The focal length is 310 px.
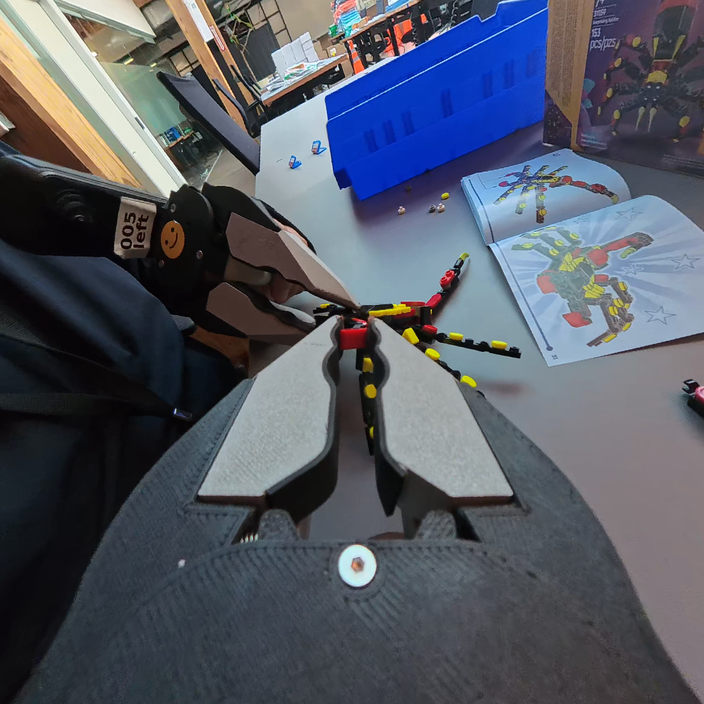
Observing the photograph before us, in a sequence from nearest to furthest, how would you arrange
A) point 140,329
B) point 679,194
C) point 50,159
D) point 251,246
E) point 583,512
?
point 583,512, point 251,246, point 679,194, point 140,329, point 50,159

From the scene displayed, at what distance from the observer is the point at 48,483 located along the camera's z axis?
0.20m

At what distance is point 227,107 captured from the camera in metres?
3.90

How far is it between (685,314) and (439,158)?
0.34 m

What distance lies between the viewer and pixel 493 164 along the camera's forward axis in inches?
14.09

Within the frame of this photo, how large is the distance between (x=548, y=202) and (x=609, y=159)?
0.317ft

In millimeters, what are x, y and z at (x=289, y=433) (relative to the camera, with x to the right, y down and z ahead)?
(-16, 20, 78)

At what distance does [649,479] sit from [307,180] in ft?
2.13

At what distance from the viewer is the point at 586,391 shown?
0.529 feet

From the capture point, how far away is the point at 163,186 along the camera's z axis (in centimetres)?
418.2

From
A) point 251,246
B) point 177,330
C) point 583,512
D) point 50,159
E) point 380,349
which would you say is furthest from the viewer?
point 50,159

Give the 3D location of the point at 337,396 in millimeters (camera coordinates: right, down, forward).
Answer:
(-11, 32, 224)

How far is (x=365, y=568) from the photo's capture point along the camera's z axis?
0.05 meters

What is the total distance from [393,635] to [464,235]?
0.31m

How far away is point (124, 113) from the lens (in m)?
4.12

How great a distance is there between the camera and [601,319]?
0.18 meters

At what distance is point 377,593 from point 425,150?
18.10 inches

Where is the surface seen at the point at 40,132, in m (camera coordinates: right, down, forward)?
(-0.718, -0.506, 0.727)

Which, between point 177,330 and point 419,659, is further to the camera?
point 177,330

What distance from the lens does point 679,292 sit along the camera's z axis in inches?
6.69

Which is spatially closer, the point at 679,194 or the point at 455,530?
the point at 455,530

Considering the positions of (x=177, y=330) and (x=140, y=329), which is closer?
(x=140, y=329)

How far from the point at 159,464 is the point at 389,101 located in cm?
42.1
